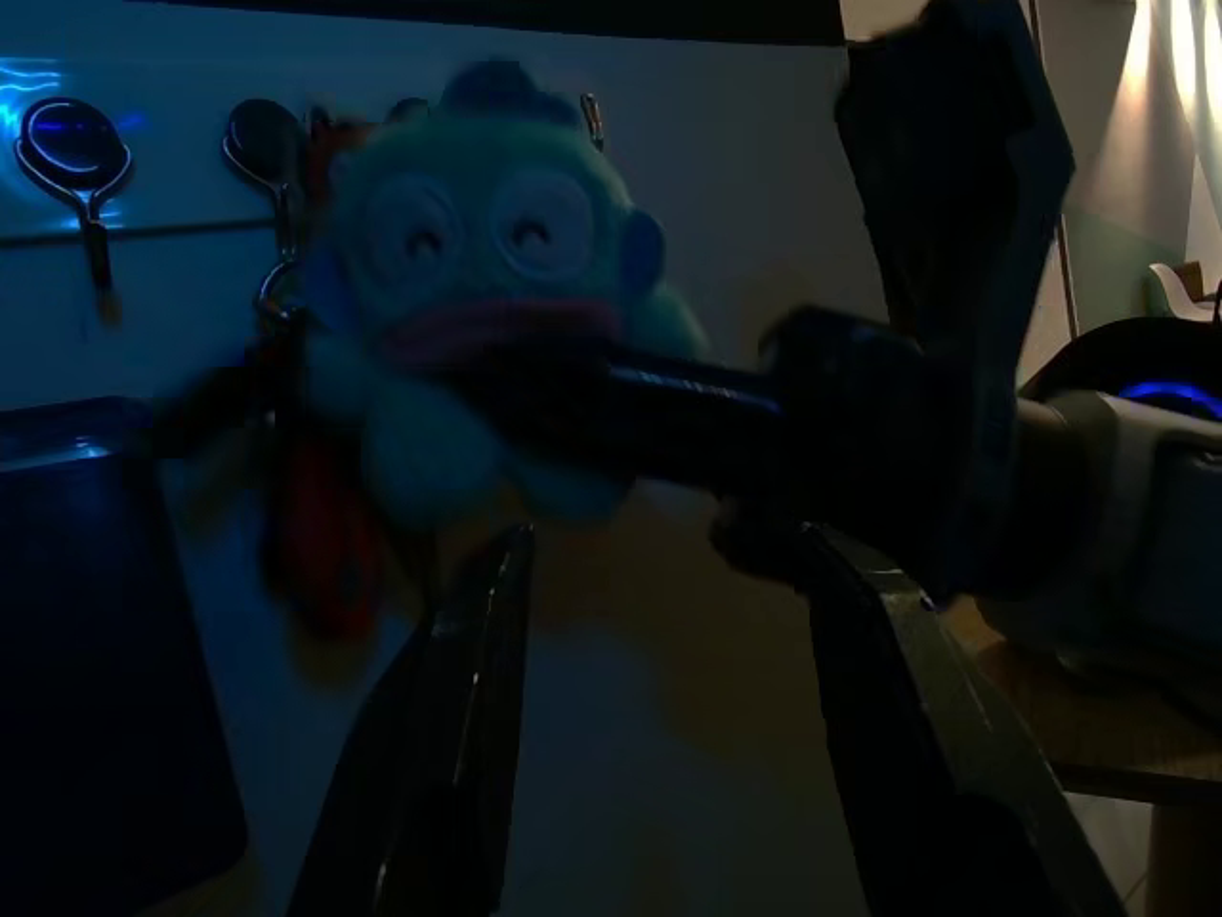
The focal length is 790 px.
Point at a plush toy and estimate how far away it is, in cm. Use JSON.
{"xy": [482, 228], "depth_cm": 14.8}
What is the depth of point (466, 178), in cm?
14.8
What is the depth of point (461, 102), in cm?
15.3
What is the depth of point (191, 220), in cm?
18.0
